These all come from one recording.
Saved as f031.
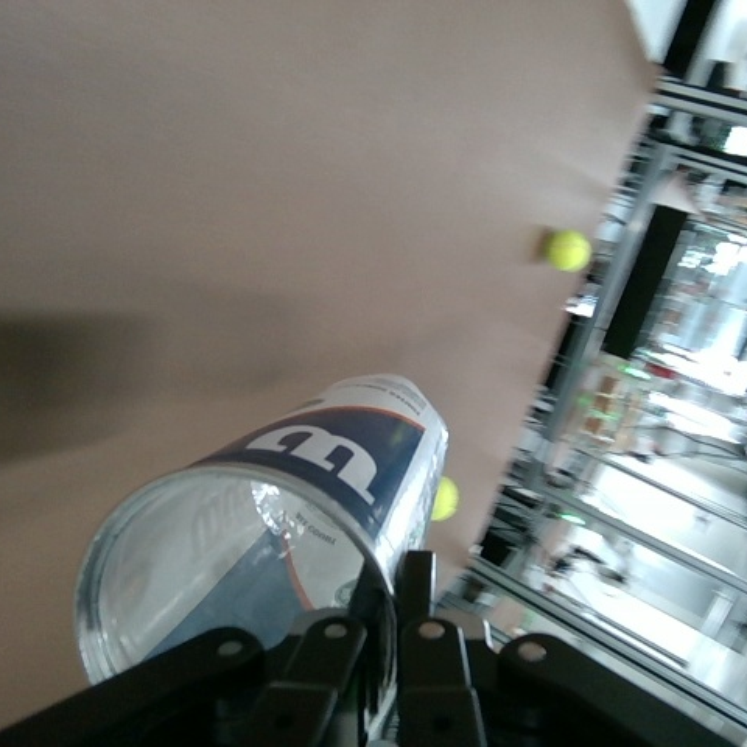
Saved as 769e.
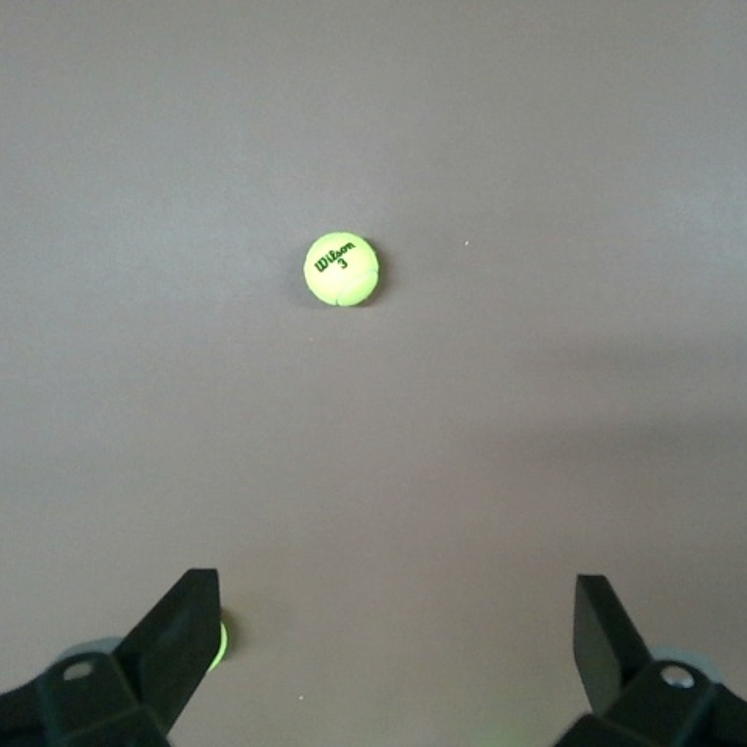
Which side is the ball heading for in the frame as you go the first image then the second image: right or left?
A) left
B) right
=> A)
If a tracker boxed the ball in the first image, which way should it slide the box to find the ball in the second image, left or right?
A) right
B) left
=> B)
